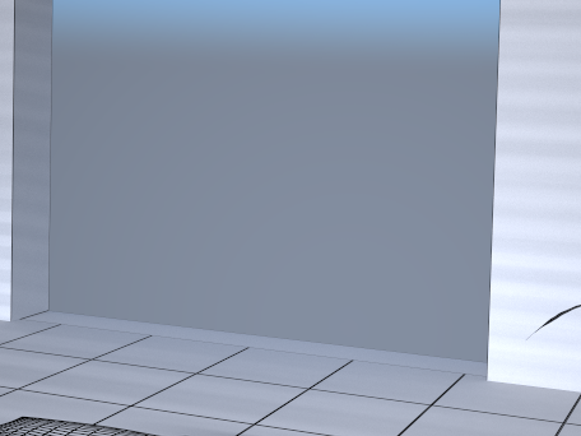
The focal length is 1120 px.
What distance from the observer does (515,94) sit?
5370mm

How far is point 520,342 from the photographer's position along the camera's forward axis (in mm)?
5494

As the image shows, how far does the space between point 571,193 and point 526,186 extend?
217 millimetres

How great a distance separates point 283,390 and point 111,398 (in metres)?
0.79

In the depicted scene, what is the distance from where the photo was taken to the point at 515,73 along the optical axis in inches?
211

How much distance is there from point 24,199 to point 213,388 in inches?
79.2

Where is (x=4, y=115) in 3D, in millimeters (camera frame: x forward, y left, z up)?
(6578, 1654, 599)

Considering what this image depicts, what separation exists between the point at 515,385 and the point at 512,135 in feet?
4.00

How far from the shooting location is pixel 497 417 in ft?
16.4

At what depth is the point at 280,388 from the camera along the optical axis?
5.40 meters

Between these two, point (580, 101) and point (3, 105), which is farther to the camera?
point (3, 105)

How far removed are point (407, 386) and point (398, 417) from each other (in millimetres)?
498

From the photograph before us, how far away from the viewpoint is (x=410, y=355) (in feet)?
20.0

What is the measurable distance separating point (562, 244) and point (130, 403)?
2.15m

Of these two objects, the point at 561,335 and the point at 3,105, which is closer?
the point at 561,335

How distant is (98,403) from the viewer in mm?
5120

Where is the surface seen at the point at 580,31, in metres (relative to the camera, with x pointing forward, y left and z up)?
(5.21, -1.37, 0.88)

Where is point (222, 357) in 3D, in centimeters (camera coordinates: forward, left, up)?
(595, 35, -72)

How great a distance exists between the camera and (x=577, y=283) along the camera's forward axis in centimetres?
535

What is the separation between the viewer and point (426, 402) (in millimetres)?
5204
